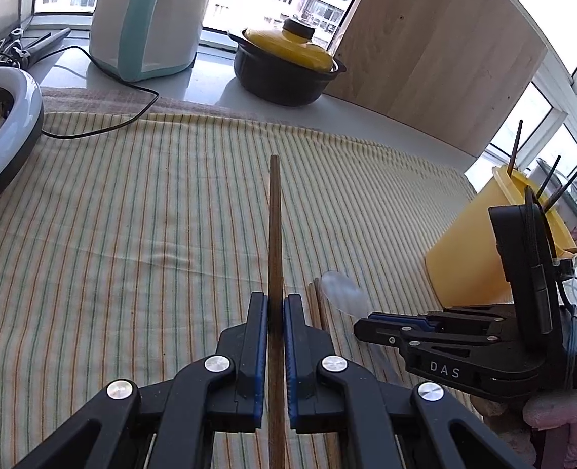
- I want to know how far the spot at pixel (328, 218) is from the spot at pixel (13, 232). (in cm)
- Roughly 28.5 centimetres
- I want to know how far the spot at pixel (222, 53) is from the spot at pixel (323, 212). (in cm)
- Roughly 38.9 centimetres
- I want to know how far the spot at pixel (231, 94) is from the spot at pixel (81, 310). (in cm)
- Roughly 35.4 centimetres
- Find which of the spot at pixel (81, 310) and the spot at pixel (323, 212) lies farther from the camera.
- The spot at pixel (323, 212)
- Looking at this photo, what's the depth of the spot at pixel (231, 94), in cm?
- Roughly 40.9 centimetres
- The spot at pixel (222, 53) is it farther from camera than the spot at pixel (328, 218)?
- Yes
